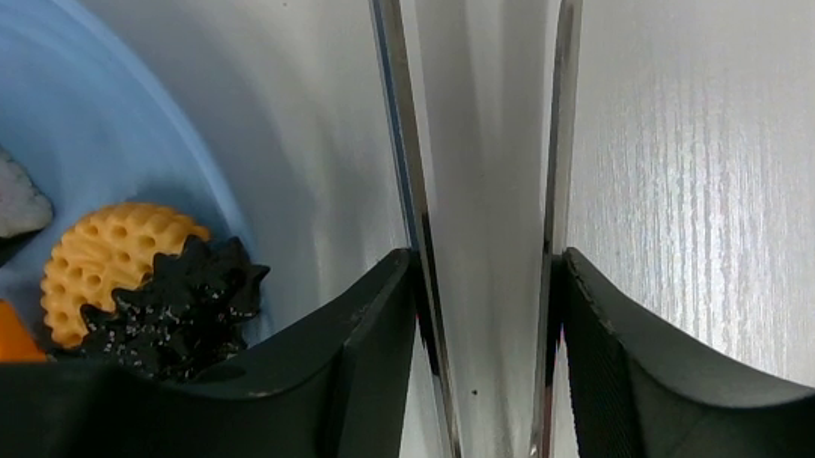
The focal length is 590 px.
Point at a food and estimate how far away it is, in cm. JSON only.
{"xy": [106, 253], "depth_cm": 13.4}
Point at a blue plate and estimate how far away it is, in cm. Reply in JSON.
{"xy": [83, 112], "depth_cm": 14.2}
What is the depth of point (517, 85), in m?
0.14
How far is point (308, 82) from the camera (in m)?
0.14
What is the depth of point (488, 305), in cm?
15.3
